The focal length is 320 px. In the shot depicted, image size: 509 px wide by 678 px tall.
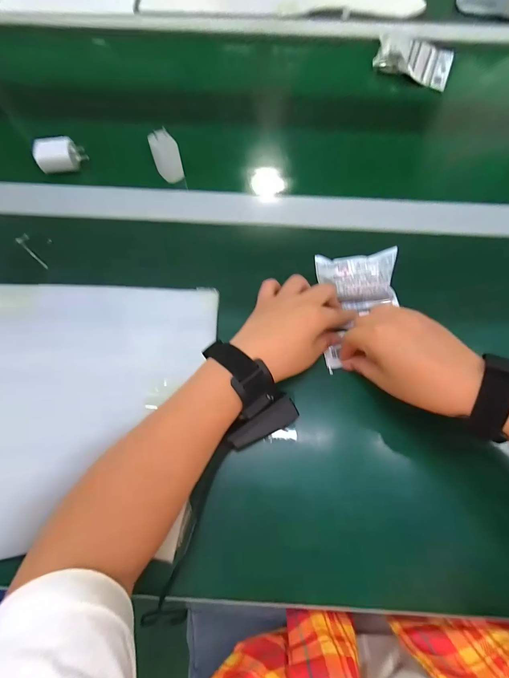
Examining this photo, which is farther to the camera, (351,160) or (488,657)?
(351,160)

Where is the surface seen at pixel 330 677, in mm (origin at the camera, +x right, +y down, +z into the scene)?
(51, 227, 213)

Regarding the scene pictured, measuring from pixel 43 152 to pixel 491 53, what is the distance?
89.2cm

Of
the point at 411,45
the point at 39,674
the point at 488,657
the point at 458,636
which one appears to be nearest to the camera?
the point at 39,674

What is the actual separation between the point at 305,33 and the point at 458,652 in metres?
0.877

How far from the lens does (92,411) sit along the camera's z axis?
0.701 metres

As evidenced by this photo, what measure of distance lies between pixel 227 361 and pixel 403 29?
713 millimetres

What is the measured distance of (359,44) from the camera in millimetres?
571

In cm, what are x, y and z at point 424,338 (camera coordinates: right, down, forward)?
(13.5, 0.0, 25.3)

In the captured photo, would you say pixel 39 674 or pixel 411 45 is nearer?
pixel 39 674

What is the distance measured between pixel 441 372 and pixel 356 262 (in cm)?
15.2

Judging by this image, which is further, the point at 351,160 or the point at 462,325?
the point at 351,160

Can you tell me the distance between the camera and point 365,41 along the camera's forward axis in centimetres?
56.9

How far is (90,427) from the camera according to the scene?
71.7cm

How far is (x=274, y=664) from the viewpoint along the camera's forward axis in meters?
0.232

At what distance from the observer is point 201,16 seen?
23.56 inches

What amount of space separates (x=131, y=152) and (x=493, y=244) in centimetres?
63.7

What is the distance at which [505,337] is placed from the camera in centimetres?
50.4

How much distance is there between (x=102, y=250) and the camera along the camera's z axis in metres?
0.407

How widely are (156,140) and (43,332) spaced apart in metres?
0.403

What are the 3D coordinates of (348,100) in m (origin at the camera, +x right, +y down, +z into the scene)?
(0.180, -0.457, 0.609)

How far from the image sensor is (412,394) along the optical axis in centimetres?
26.3

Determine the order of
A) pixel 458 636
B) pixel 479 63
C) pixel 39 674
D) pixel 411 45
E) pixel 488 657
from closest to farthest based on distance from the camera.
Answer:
pixel 39 674 → pixel 488 657 → pixel 458 636 → pixel 411 45 → pixel 479 63
